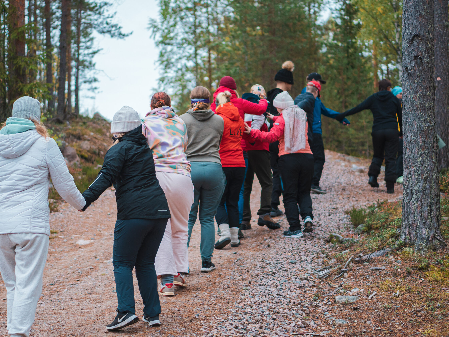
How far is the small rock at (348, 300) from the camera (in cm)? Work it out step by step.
Endpoints: (335, 298), (359, 298)
Real size ≈ 24.6 cm
Apparent size = 359 - 335 = 24 px
Focal length ≈ 380 px
Depth = focal length · real size / apparent size = 380 · 24.6 / 24 = 389.5 cm
